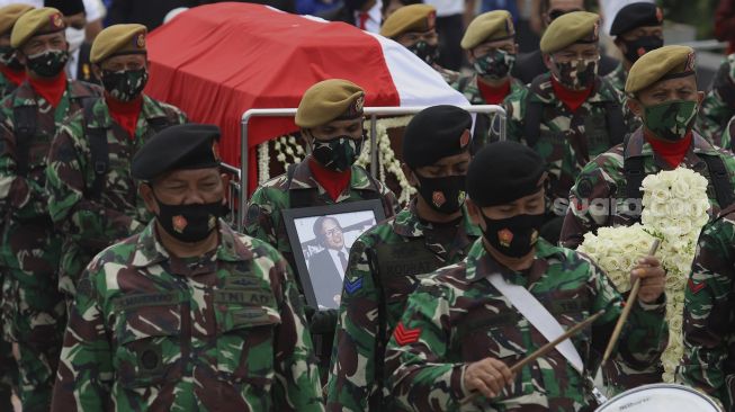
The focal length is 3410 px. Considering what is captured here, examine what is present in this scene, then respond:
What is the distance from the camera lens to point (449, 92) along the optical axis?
18.3 m

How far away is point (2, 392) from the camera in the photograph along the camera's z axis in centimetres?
1988

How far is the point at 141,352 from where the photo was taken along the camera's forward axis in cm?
1115

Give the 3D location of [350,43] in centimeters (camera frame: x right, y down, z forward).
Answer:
(-9, -88, 1851)

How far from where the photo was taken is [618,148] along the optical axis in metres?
15.2

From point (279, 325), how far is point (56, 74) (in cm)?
850

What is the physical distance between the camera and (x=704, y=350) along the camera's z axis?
41.4 feet

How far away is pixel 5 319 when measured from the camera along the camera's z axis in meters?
19.6

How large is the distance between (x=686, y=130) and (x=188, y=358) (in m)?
4.31

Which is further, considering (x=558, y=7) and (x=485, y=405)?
(x=558, y=7)

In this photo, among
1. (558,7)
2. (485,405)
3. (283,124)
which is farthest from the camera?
(558,7)

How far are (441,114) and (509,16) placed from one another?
8865 mm

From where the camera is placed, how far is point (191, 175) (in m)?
11.4

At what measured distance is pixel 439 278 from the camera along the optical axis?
10.8 meters

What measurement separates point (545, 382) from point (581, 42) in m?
8.19

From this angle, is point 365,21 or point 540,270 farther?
point 365,21

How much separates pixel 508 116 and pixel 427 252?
5779 millimetres

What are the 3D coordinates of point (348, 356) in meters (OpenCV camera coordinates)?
(-0.07, 0.56, 12.69)

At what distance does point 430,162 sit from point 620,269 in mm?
869

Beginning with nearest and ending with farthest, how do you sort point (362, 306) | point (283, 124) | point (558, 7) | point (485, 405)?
point (485, 405)
point (362, 306)
point (283, 124)
point (558, 7)

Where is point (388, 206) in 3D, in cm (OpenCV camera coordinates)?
(10, 0, 1520)

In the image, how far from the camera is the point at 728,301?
12486 millimetres

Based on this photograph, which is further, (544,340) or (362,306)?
(362,306)
